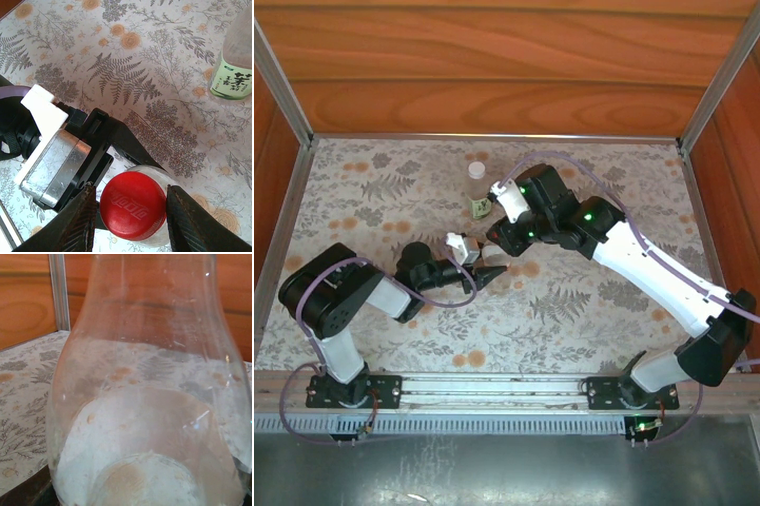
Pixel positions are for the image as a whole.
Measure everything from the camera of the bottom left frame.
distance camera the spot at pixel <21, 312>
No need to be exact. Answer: About 65 cm.
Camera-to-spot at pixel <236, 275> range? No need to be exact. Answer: About 53 cm.
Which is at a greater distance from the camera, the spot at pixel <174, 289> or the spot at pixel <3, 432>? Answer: The spot at pixel <174, 289>.
